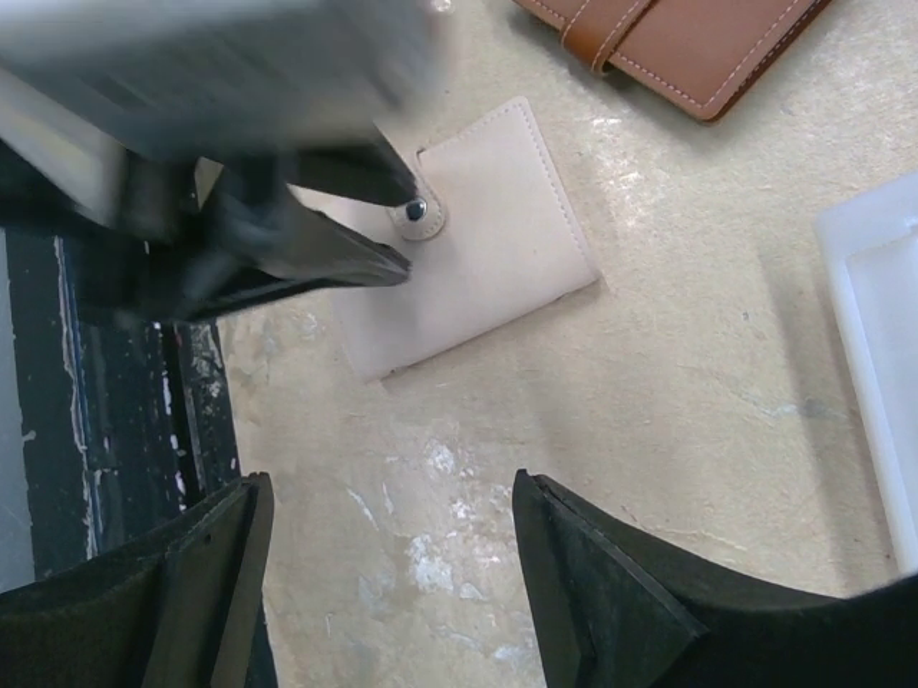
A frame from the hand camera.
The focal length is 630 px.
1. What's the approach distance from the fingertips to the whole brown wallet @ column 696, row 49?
Approx. 13.2 centimeters.
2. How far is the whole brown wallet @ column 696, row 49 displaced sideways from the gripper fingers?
Right: 10.1 centimeters.
